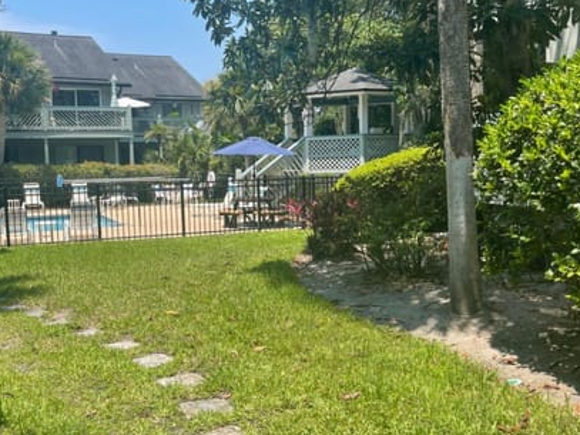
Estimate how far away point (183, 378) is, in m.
4.55
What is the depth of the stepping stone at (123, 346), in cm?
553.5
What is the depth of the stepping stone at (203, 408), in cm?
402.3
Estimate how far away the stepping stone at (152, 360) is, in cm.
505.9
